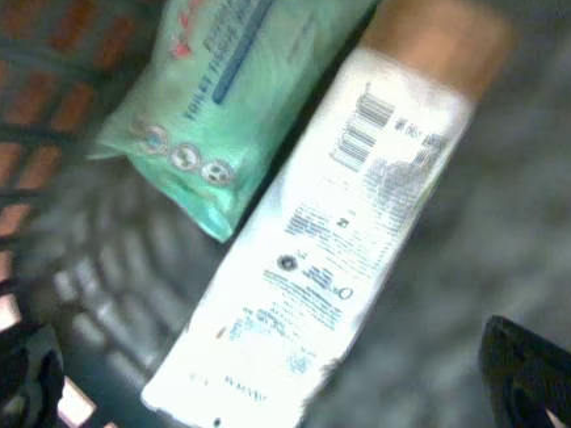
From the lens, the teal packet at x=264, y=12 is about 16.9 cm away.
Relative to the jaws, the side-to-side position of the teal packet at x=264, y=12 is 0.3 cm left.
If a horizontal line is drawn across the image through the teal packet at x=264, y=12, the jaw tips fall below it.
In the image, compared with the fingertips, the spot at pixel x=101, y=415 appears lower.
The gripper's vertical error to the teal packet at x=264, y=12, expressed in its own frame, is 6.2 cm up.
